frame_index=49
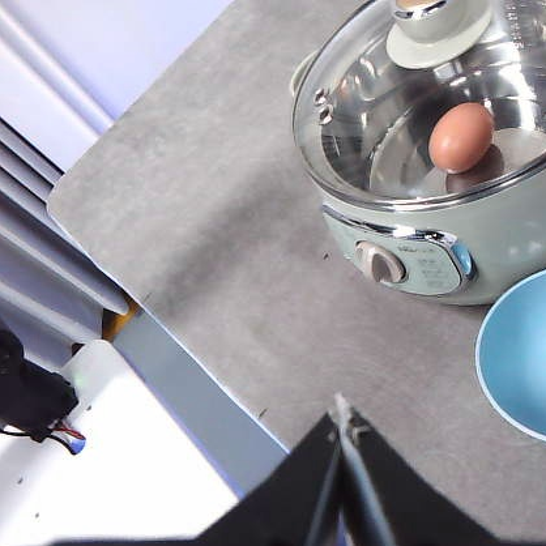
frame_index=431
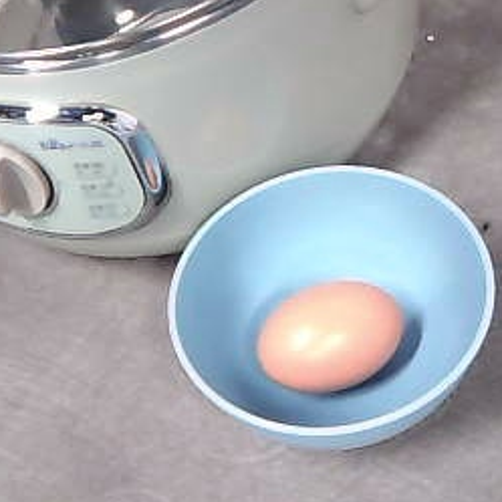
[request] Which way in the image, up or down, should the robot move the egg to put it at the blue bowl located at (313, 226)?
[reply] Up
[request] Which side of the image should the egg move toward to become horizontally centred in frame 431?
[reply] Left
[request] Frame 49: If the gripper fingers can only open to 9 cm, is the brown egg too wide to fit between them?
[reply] No
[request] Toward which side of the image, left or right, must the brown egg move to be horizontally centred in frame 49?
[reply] Left
